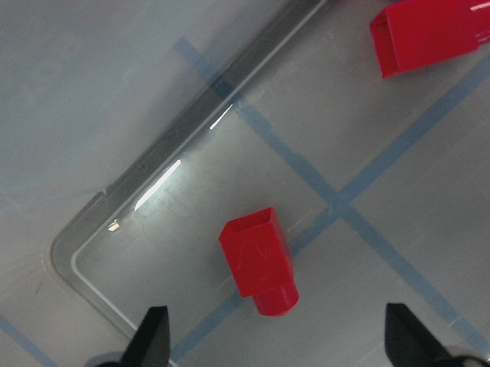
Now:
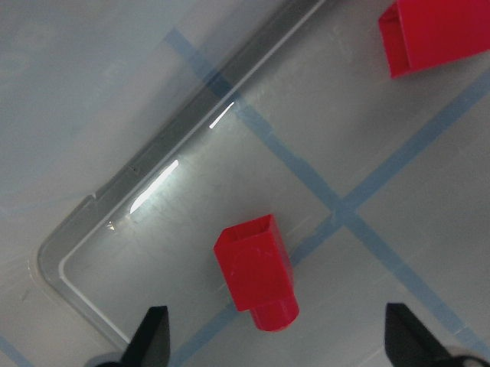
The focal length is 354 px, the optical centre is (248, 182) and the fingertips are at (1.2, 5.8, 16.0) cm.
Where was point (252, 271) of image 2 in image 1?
[255, 259]
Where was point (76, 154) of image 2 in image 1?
[90, 153]
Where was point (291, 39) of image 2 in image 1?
[289, 43]
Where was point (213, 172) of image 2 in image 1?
[217, 168]
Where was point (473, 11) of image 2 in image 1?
[456, 17]
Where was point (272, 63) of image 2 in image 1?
[271, 66]
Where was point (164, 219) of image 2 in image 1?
[171, 213]
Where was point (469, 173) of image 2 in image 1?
[458, 167]
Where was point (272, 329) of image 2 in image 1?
[273, 314]
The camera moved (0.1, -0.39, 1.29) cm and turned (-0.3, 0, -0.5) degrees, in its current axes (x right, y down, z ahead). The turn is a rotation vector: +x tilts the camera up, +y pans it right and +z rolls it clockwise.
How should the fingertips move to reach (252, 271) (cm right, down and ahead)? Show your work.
Same point in image 1: (255, 259)
Lens distortion: small
Without the rotation = (255, 259) rotated by (0.3, 0, 0.5) degrees = (254, 257)
Parallax in y = 257 − 271 = -14 px
Pixels from centre = 257 − 182 = 75 px
Depth = (focal length × move down − pixels from centre × move ahead) / parallax = (354 × (-0.39) − 75 × 1.29) / (-14) = (-138.06 − 96.75) / (-14) = -234.81 / (-14) = 16.8 cm
Right of the camera = (x − centre x) × depth / focal length = (252 − 248) × 16.8 / 354 = 0.2 cm
Down from the camera = (y − centre y) × depth / focal length = (271 − 182) × 16.8 / 354 = 4.2 cm
From the fingertips = (right, down, depth) − fingertips = (0.2, 4.2, 16.8) − (1.2, 5.8, 16.0) = (-1.0, -1.6, 0.8) cm
Would the fingertips close on that exact spot? maybe
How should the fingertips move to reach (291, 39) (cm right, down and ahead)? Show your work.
Same point in image 1: (289, 43)
Lens distortion: small
Without the rotation = (289, 43) rotated by (0.3, 0, 0.5) degrees = (290, 41)
Parallax in y = 41 − 39 = 2 px, too small to triangulate
Estimated depth ≈ 18.7 cm
Right of the camera = (x − centre x) × depth / focal length = (291 − 248) × 18.7 / 354 = 2.3 cm
Down from the camera = (y − centre y) × depth / focal length = (39 − 182) × 18.7 / 354 = -7.6 cm
From the fingertips = (right, down, depth) − fingertips = (2.3, -7.6, 18.7) − (1.2, 5.8, 16.0) = (1.1, -13.4, 2.7) cm
Would the fingertips close on that exact spot? no
